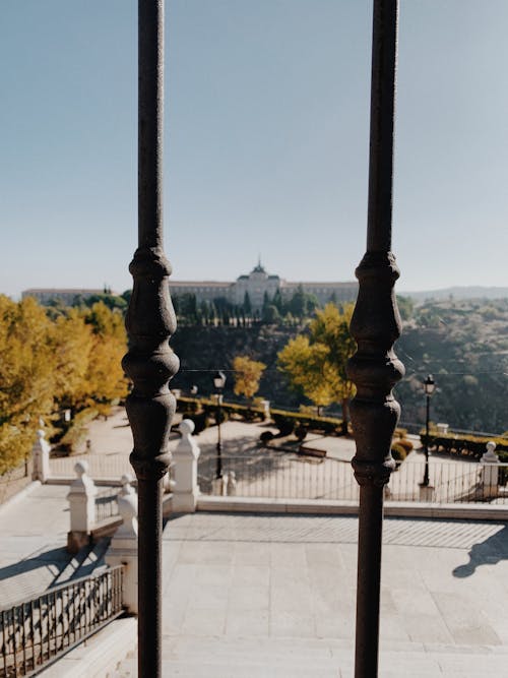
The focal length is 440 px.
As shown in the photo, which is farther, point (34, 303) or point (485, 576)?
point (34, 303)

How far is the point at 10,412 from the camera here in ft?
50.1

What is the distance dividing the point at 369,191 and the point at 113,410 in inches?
1346

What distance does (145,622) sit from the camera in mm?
1555

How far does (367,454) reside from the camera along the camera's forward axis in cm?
146

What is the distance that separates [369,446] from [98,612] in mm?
5718

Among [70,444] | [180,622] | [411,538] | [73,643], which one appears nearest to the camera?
[73,643]

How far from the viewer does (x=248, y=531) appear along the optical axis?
8555 mm

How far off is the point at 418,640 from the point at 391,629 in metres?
0.35

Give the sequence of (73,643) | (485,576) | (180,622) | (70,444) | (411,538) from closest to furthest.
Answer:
(73,643) → (180,622) → (485,576) → (411,538) → (70,444)

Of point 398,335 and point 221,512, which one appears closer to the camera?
point 398,335

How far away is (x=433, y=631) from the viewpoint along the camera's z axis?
5727 millimetres

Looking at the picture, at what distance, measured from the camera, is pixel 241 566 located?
24.0 ft

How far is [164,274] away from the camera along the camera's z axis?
155cm

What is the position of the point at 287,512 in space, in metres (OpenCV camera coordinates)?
(0.70, 3.70, 9.39)

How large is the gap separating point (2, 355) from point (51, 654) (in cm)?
1298

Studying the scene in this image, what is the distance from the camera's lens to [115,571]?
19.0 ft

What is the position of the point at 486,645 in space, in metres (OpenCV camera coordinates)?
(2.84, 3.76, 5.39)

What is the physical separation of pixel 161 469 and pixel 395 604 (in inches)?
245

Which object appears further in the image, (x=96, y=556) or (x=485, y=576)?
(x=96, y=556)

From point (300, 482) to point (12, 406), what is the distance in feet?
35.1

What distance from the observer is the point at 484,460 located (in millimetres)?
11703

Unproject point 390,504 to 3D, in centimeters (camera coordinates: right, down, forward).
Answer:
(296, 359, 955)
